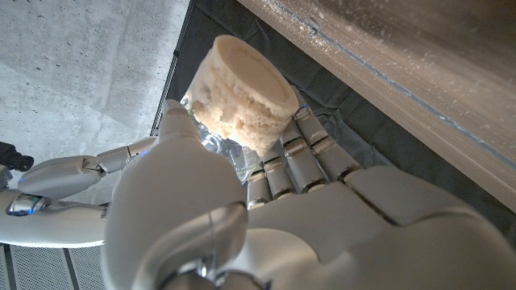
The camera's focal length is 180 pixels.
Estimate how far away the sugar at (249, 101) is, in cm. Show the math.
Real size: about 5.8 cm
Opposite edges: (199, 66), (284, 127)
Apparent size = sqrt((284 - 199)^2 + (127 - 66)^2) = 105 px
Distance from the camera = focal length * real size / apparent size = 180 * 5.8 / 105 = 9.9 cm
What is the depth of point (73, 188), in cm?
19.9
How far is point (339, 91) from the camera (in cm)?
48.5
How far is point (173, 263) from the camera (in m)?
0.043
